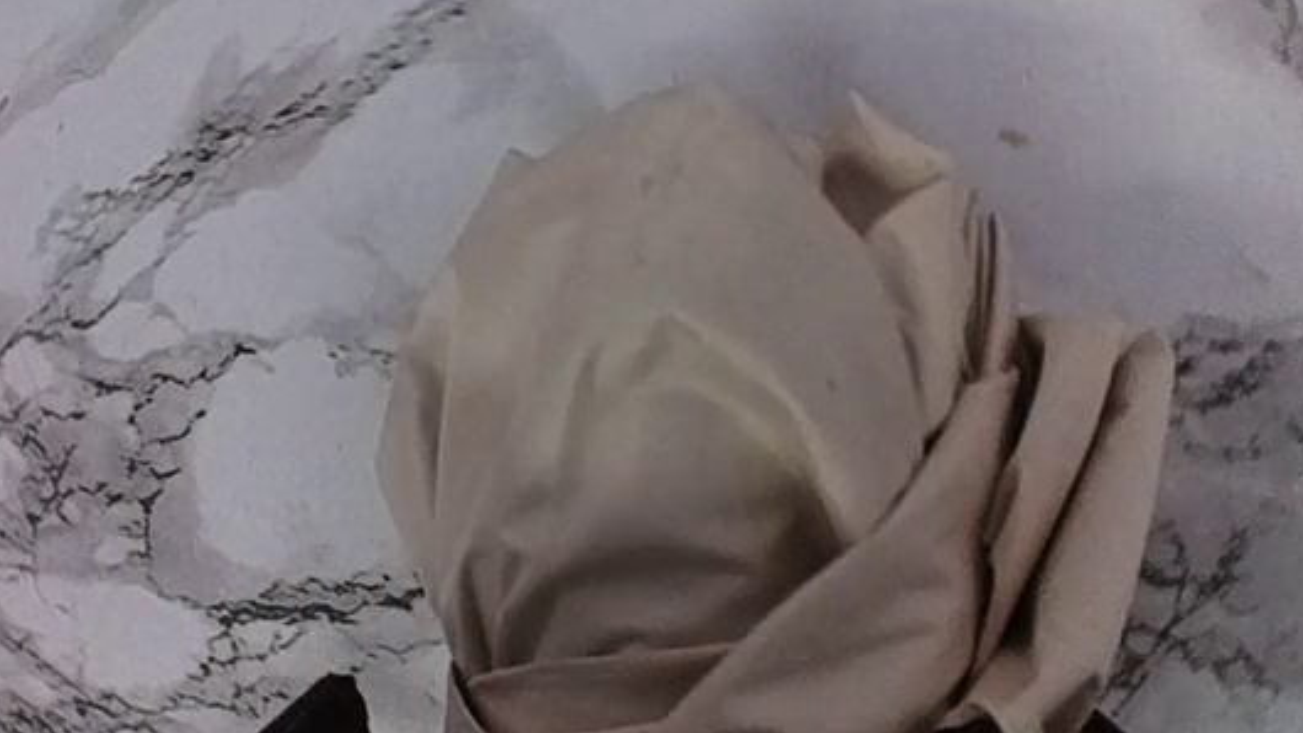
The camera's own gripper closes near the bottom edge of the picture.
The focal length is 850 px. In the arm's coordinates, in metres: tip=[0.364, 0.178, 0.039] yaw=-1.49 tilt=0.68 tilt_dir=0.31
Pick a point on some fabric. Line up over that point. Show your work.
Fabric: pixel (755, 500)
Going straight down, the gripper lands at: (677, 728)
Gap right in the picture: about 0.011 m
Gap up in the picture: about 0.029 m
Picture right, in the arm's axes = (cos(yaw), sin(yaw)) = (cos(-1.49), sin(-1.49)) = (0.081, -0.997)
Picture up, in the arm's axes = (-sin(yaw), cos(yaw)) = (0.997, 0.081)
Move = gap right * picture right + gap up * picture up = 0.011 * (0.081, -0.997) + 0.029 * (0.997, 0.081) = (0.030, -0.009) m
New position = tip + move = (0.364, 0.178) + (0.030, -0.009) = (0.394, 0.169) m
Length of the move = sqrt(0.030^2 + (-0.009)^2) = 0.031 m
Lined up before the move (within 0.02 m)? 0.031 >= 0.02, so no
